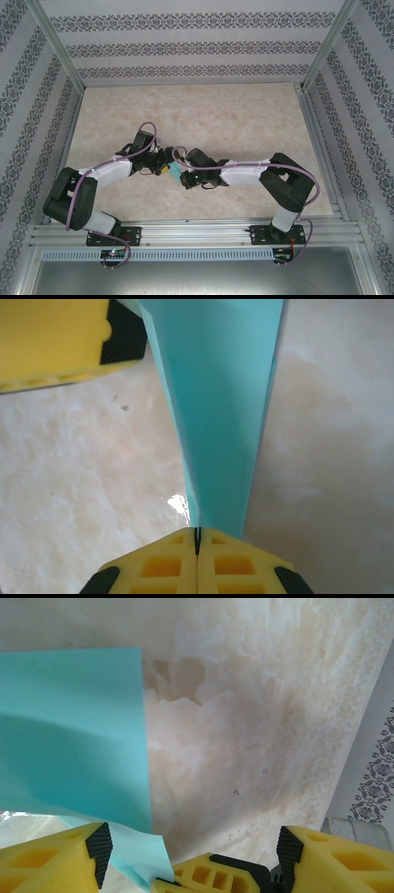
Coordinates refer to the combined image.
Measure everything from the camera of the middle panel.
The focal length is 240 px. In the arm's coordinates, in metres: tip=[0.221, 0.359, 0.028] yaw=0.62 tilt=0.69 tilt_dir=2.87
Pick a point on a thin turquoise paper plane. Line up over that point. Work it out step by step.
Thin turquoise paper plane: pixel (221, 421)
Where the gripper would land: (214, 530)
Gap right in the picture ≈ 0.003 m
Gap up in the picture ≈ 0.048 m
Picture right, in the arm's axes = (cos(yaw), sin(yaw)) = (cos(0.62), sin(0.62)) = (0.814, 0.581)
Picture up, in the arm's axes = (-sin(yaw), cos(yaw)) = (-0.581, 0.814)
Move = gap right * picture right + gap up * picture up = 0.003 * (0.814, 0.581) + 0.048 * (-0.581, 0.814) = (-0.025, 0.041) m
Goal = tip + move = (0.221, 0.359) + (-0.025, 0.041) = (0.196, 0.400) m
Distance to move = sqrt((-0.025)^2 + 0.041^2) = 0.048 m
Lined up before moving (within 0.02 m)? 0.048 >= 0.02, so no
